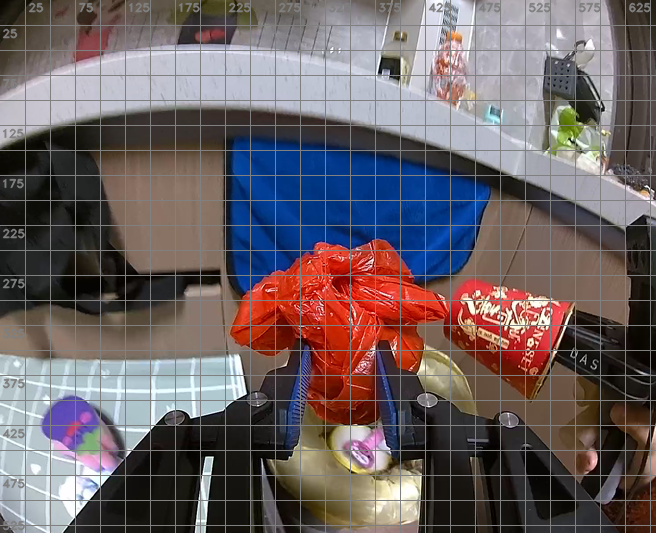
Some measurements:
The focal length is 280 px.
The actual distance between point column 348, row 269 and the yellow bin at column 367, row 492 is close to 22.4 centimeters.
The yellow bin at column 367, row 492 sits 19.2 centimeters from the camera.
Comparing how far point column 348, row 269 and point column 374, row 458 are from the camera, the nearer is point column 348, row 269.
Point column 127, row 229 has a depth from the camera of 21.5 centimeters.
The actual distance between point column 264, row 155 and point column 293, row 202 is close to 5.4 centimeters.
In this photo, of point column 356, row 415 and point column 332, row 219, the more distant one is point column 332, row 219.
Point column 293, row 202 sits 25.8 centimeters from the camera.
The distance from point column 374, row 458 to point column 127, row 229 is 34.3 centimeters.
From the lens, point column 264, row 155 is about 22.8 centimeters away.
